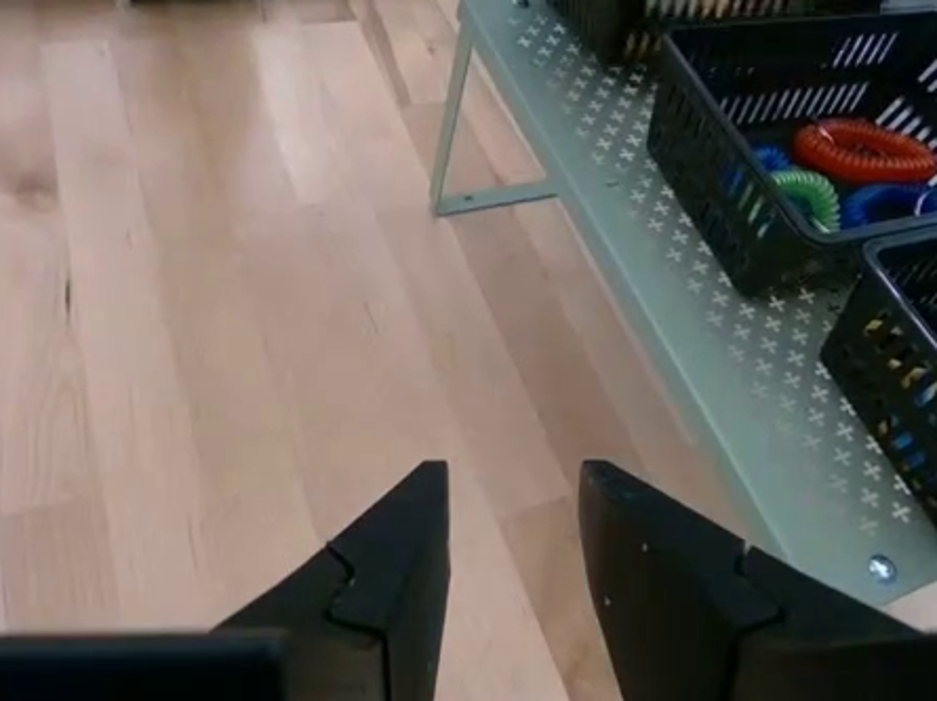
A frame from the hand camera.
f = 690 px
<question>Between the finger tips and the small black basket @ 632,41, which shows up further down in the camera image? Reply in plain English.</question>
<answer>The finger tips are further down in the camera image.</answer>
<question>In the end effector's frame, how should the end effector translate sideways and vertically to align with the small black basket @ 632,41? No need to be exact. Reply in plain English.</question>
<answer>The alignment correction needed for the small black basket @ 632,41 in the end effector's frame is 3 inches to the right and 4 inches up.</answer>
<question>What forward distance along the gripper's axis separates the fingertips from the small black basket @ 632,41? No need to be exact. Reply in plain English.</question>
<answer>In the pointing direction, the distance still to close between the jaws and the small black basket @ 632,41 is 10 inches.</answer>
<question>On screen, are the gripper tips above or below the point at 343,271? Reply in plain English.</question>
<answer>The gripper tips appear below the point at 343,271 in the image.</answer>
